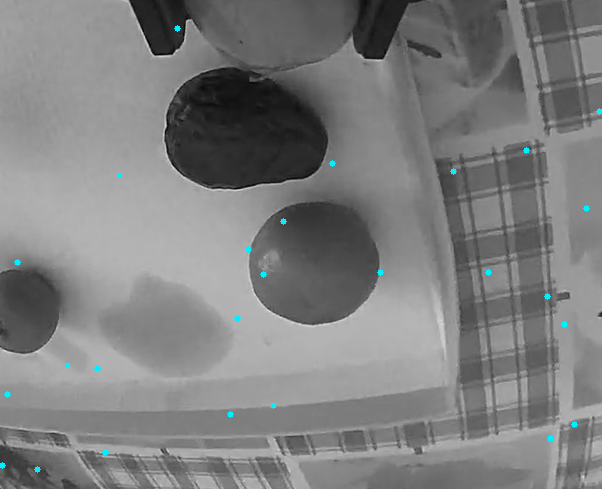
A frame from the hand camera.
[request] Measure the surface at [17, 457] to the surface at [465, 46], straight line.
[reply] ~0.336 m
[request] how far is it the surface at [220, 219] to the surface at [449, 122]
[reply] ~0.082 m
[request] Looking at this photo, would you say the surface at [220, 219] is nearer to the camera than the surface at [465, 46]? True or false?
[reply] false
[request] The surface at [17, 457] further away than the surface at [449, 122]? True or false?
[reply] true
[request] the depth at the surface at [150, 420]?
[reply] ~0.216 m
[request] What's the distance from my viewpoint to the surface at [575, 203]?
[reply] ~0.162 m
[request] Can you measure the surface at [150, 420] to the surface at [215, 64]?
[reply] ~0.148 m
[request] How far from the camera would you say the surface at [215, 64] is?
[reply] ~0.158 m
